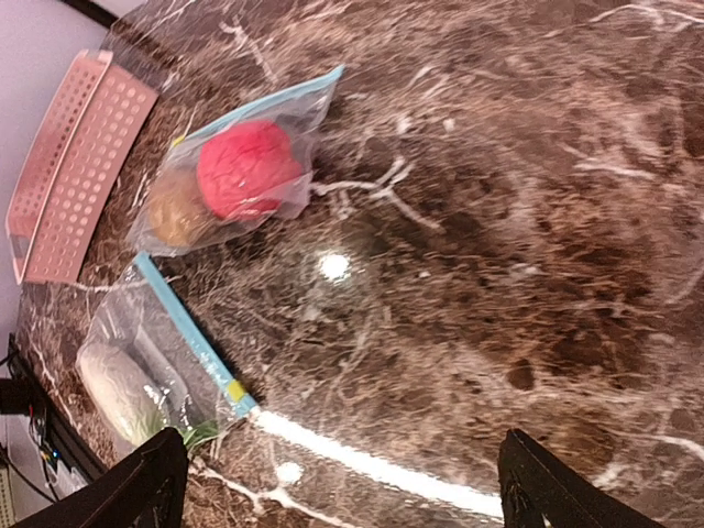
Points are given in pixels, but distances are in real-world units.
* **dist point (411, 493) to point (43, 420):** 549 mm
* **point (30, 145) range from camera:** 561 mm
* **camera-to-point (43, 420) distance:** 412 mm
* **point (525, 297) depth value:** 183 mm
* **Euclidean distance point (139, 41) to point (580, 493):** 702 mm
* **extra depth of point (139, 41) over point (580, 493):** 423 mm
